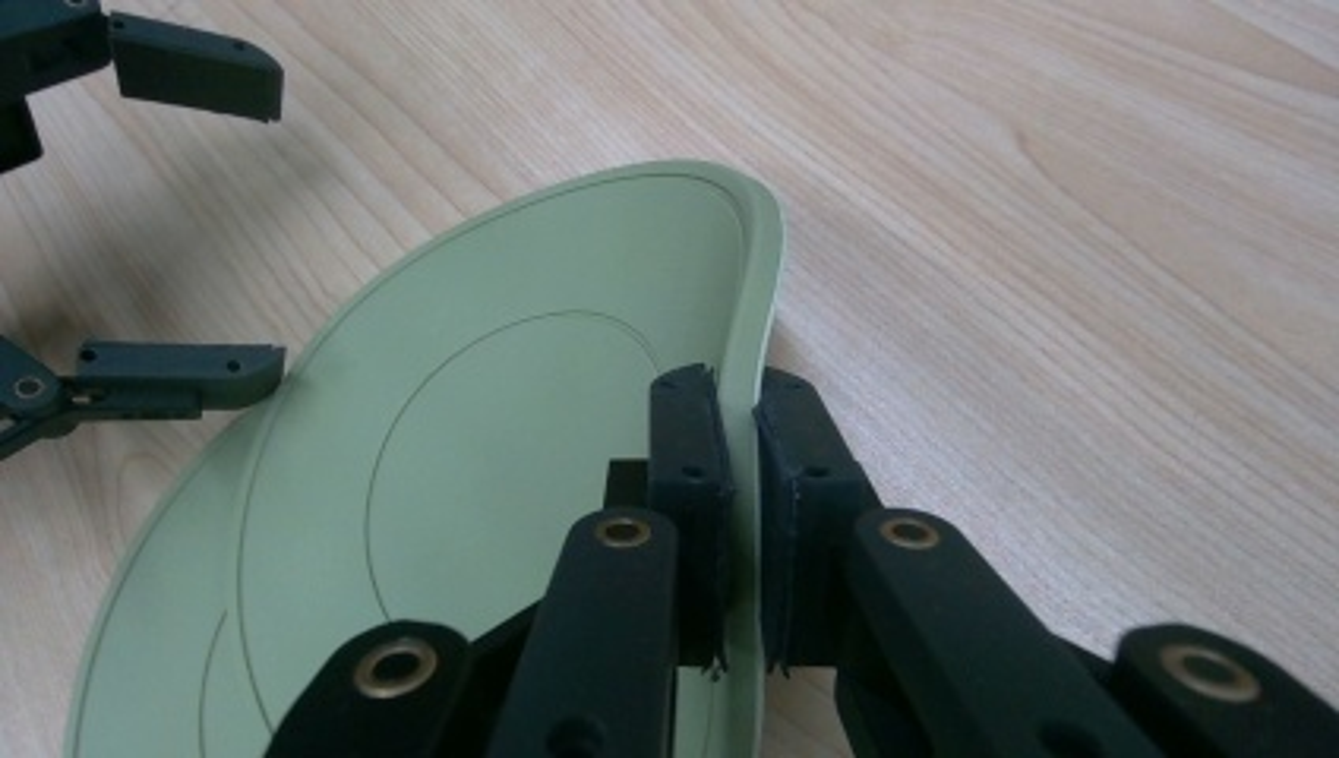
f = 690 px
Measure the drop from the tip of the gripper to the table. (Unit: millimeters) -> 50
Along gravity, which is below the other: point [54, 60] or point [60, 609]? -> point [60, 609]
